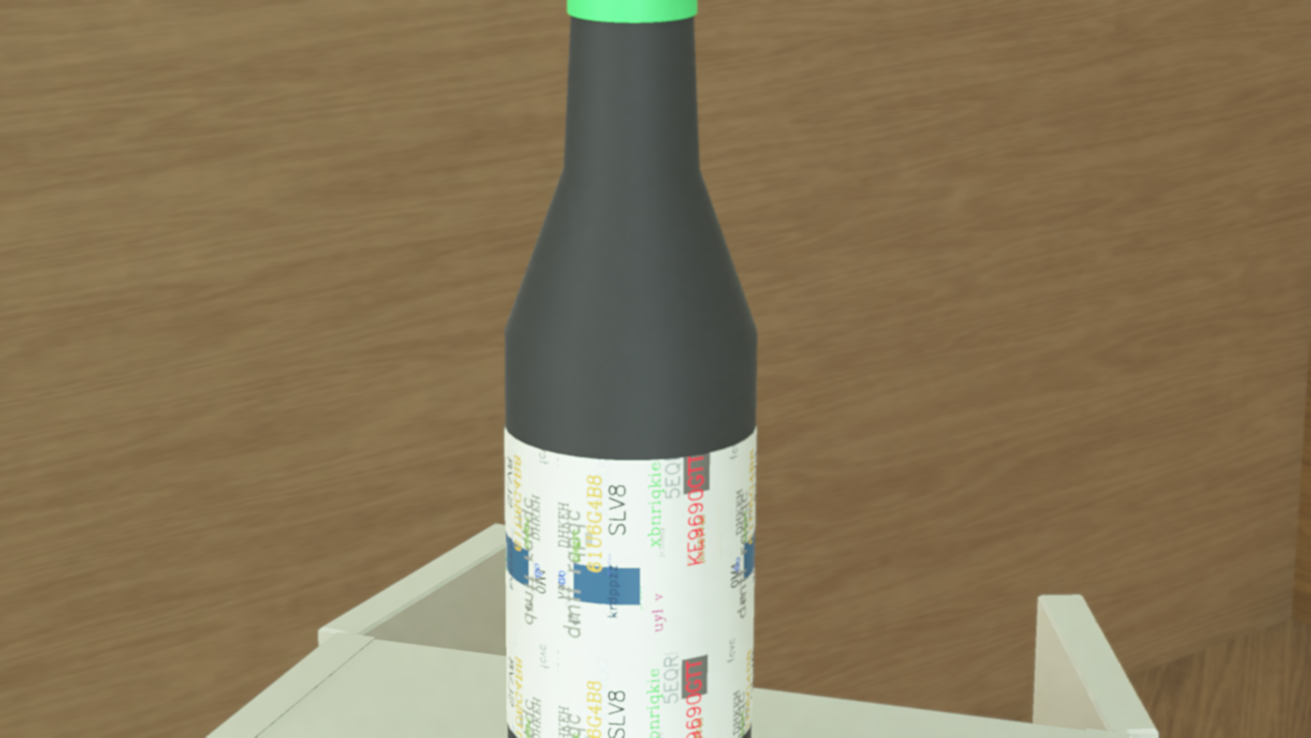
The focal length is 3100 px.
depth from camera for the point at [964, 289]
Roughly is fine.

411 cm

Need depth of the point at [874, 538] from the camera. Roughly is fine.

410 cm

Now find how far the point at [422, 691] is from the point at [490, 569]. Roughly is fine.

12 cm

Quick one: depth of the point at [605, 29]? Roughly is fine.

70 cm

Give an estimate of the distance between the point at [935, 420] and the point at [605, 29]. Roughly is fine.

345 cm

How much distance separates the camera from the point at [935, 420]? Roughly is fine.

413 cm

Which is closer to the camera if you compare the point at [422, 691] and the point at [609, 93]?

the point at [609, 93]

